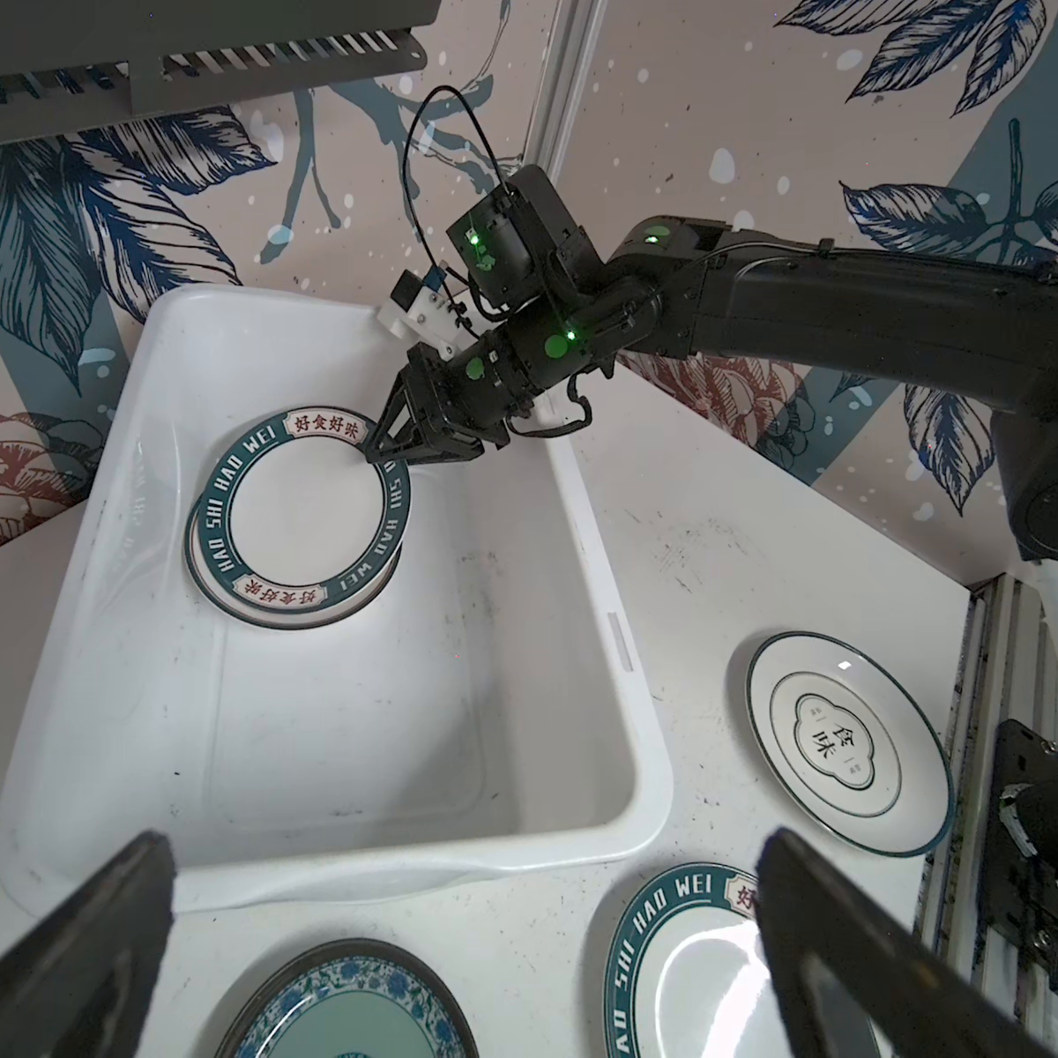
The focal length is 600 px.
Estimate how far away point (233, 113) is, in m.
0.465
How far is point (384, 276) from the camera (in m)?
0.713
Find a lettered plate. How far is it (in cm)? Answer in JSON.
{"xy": [299, 516], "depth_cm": 51.0}
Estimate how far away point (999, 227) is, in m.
0.546
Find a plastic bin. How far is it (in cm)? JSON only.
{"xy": [416, 747], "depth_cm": 44.5}
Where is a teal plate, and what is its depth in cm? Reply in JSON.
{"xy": [352, 1001], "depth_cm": 34.8}
